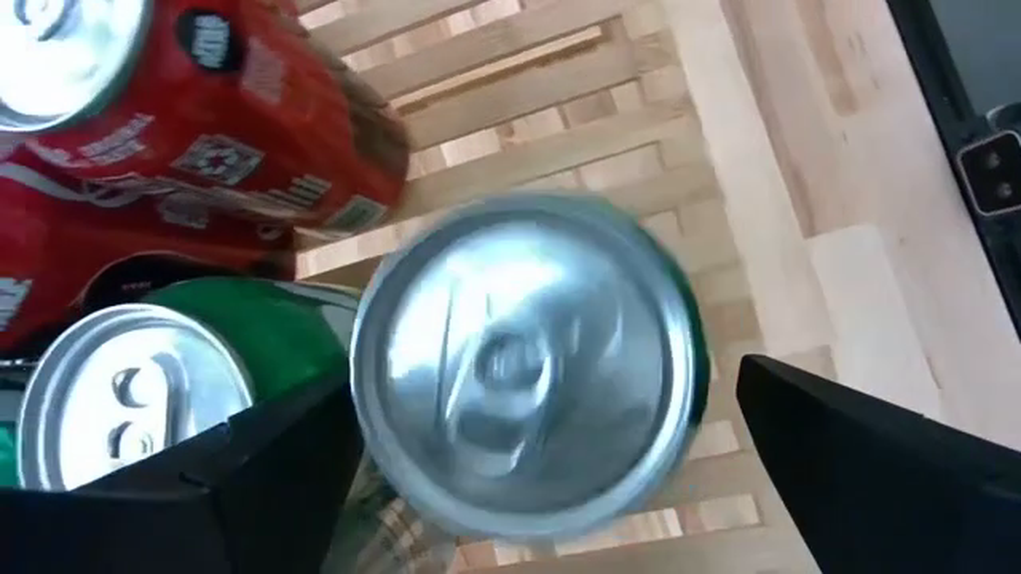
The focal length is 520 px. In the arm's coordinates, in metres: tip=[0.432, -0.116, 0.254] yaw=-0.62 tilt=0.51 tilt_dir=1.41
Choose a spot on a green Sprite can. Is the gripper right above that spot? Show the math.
Green Sprite can: at (527, 357)
Where the gripper would land: (561, 381)
Error right in the picture ≈ 0.000 m
Error up in the picture ≈ 0.006 m
Picture right, in the arm's axes = (cos(yaw), sin(yaw)) = (cos(-0.62), sin(-0.62)) = (0.814, -0.581)
Picture up, in the arm's axes = (-sin(yaw), cos(yaw)) = (0.581, 0.814)
Move = error right × picture right + error up × picture up = 0.000 × (0.814, -0.581) + 0.006 × (0.581, 0.814) = (0.003, 0.005) m
New position = tip + move = (0.432, -0.116) + (0.003, 0.005) = (0.435, -0.111) m
Distance to move = √(0.003² + 0.005²) = 0.006 m
Lined up (within 0.02 m)? 0.006 < 0.02, so yes
